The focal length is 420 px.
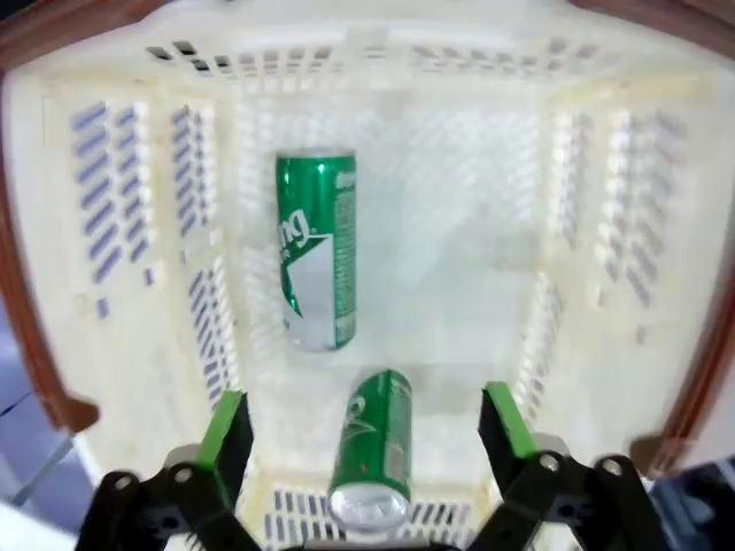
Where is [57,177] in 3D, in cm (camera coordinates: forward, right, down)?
(12.7, -11.9, -4.1)

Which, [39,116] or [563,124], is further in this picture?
[563,124]

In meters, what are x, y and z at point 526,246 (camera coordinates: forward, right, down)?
(0.289, 0.118, -0.027)

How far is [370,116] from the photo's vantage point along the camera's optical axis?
26.7 cm

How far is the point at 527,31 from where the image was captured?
102 millimetres

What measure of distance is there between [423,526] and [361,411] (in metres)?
0.15

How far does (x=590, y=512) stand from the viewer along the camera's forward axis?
84 millimetres

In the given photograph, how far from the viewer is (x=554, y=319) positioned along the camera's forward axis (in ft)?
0.81

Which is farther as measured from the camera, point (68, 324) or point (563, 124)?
point (563, 124)

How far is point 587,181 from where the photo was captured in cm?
20.2

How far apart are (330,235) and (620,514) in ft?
0.71

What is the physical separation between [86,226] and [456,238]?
0.766 ft

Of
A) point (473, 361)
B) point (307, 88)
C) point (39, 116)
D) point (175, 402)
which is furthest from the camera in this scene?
point (473, 361)

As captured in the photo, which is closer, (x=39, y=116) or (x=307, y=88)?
(x=39, y=116)

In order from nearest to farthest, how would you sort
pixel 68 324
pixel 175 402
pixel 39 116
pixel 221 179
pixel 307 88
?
pixel 39 116 < pixel 68 324 < pixel 175 402 < pixel 307 88 < pixel 221 179

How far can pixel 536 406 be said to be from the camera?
0.27 metres

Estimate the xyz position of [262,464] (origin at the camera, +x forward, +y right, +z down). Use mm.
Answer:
(391, -106, 186)

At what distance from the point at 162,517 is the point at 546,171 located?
0.29 metres

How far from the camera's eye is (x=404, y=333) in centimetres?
32.4

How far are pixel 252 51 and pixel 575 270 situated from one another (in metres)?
0.20

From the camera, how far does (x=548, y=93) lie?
9.09 inches

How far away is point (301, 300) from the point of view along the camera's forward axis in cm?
27.4

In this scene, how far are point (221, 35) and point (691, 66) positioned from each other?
15.1 cm
